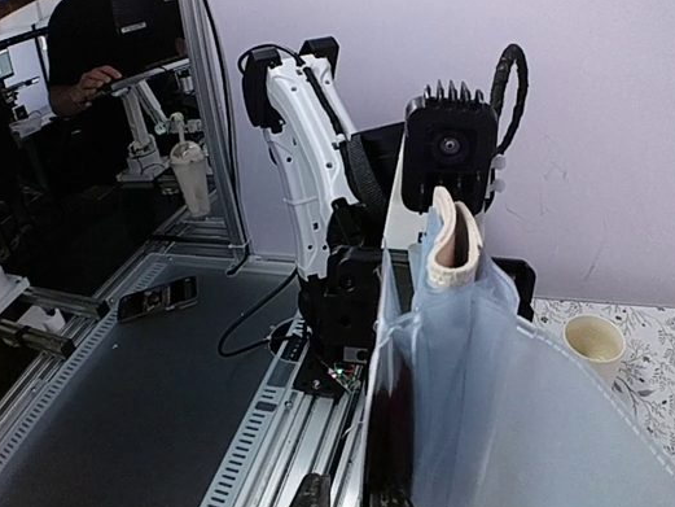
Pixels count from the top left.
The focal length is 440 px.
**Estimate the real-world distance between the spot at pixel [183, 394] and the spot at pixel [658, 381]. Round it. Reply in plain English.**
Estimated: 28 inches.

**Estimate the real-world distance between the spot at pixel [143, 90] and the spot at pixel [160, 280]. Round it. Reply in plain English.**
They're about 26 inches apart.

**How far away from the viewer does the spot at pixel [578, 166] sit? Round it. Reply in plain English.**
It's 24 inches away.

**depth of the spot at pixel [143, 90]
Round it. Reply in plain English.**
About 46 inches from the camera.

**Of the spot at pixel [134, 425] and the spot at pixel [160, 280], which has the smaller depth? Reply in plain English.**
It looks like the spot at pixel [134, 425] is nearer.

